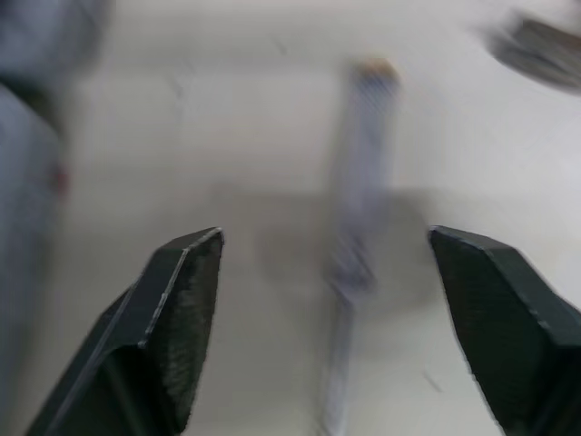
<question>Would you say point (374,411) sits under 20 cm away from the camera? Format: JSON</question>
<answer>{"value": true}</answer>
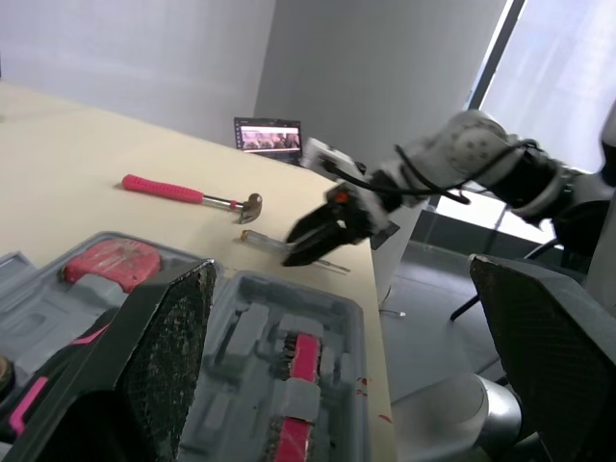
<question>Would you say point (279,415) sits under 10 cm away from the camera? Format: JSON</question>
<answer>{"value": false}</answer>
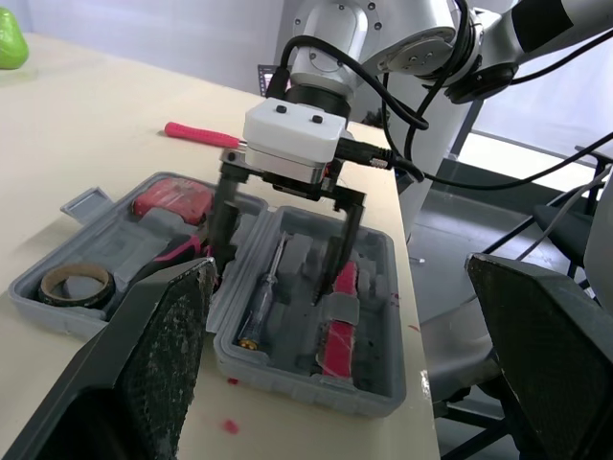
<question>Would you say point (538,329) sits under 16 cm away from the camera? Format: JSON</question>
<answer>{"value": true}</answer>
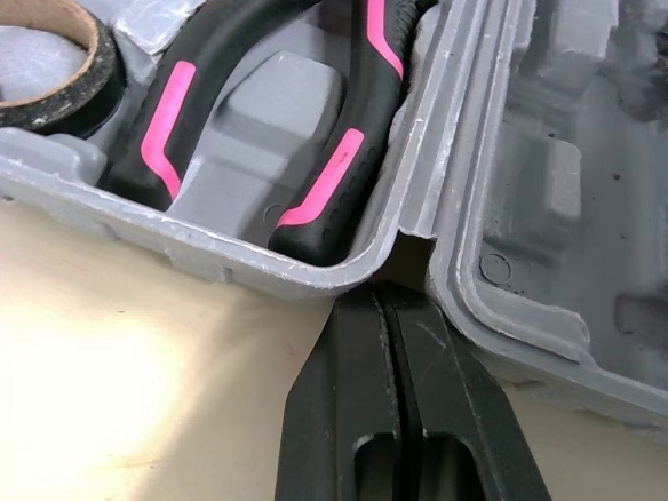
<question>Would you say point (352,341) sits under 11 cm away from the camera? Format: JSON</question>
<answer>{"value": true}</answer>
